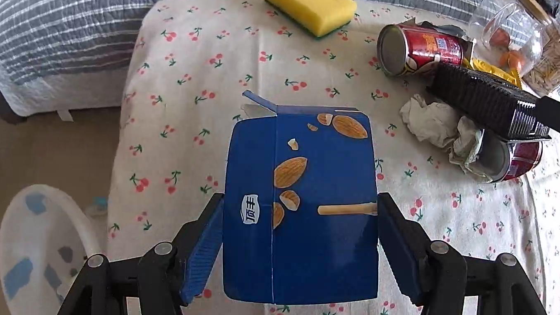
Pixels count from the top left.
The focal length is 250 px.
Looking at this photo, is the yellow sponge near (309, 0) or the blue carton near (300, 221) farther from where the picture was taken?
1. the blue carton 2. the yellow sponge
2
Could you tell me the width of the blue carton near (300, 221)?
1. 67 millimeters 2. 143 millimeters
1
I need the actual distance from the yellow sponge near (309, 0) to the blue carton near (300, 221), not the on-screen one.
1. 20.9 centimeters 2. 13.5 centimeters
1
